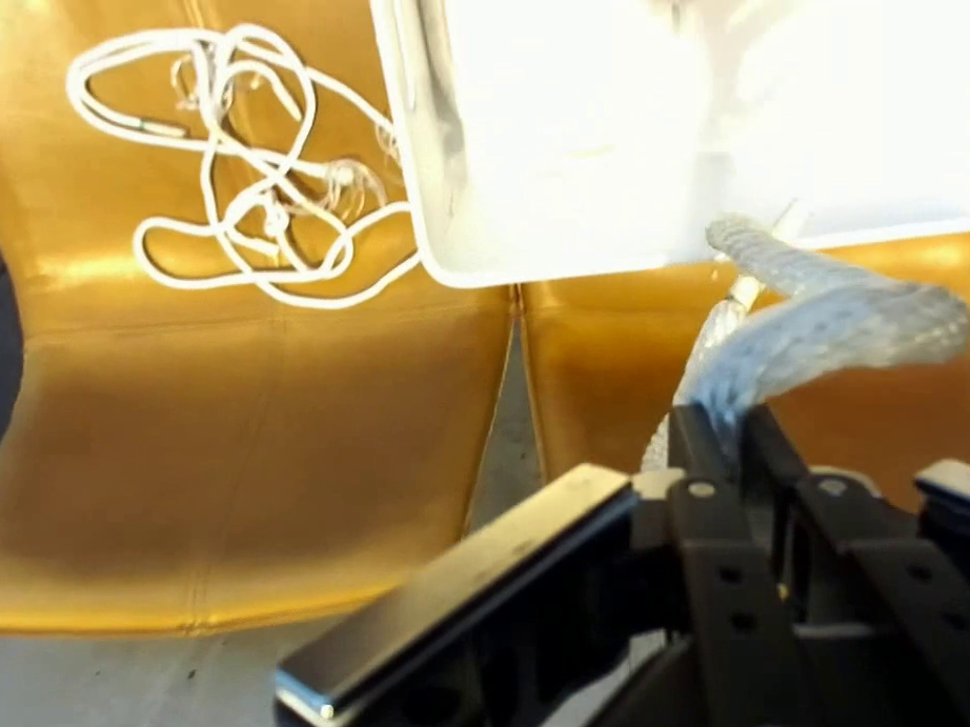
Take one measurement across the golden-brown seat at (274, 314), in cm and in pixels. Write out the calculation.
Real span ≈ 40.9 cm
Opposite edges: (21, 317), (509, 312)
Apparent span = √((509 - 21)² + (317 - 312)²) = 488 px
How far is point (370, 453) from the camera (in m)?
0.578
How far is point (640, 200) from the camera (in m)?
0.582
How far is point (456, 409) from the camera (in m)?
0.600
